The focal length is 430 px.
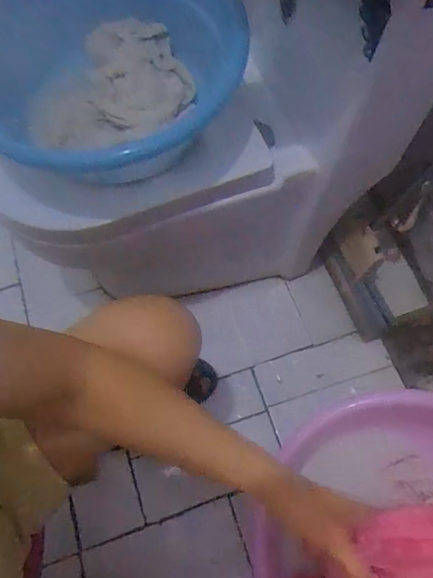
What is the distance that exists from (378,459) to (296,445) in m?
0.127

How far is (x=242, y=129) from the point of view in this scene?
0.771 metres

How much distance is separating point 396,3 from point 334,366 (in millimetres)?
744

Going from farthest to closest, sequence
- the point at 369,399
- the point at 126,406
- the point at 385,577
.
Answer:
the point at 369,399, the point at 126,406, the point at 385,577

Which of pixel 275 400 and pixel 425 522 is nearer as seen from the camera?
pixel 425 522

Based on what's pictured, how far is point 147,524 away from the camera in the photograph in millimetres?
873

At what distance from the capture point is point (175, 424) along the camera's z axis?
1.359ft

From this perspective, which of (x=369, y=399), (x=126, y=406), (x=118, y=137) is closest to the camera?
(x=126, y=406)

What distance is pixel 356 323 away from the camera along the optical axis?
1.049 m

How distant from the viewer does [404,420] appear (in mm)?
548

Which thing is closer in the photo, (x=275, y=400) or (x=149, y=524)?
(x=149, y=524)

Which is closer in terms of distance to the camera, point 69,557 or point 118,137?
point 118,137

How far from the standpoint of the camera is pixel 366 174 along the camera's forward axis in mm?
727

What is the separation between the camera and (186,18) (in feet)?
2.151

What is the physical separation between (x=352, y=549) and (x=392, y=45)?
524mm

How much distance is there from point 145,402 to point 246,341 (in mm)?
641

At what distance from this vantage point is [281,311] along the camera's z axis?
1070mm

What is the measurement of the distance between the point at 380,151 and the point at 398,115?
0.078m

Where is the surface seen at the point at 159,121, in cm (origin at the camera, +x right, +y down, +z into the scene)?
(-8.2, -23.9, 61.3)

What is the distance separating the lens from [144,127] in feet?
2.013

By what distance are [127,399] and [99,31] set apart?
584 millimetres

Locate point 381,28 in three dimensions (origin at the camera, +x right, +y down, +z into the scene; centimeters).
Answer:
(18.0, -28.3, 46.9)

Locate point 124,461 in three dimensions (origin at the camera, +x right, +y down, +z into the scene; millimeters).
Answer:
(-195, 366, 915)
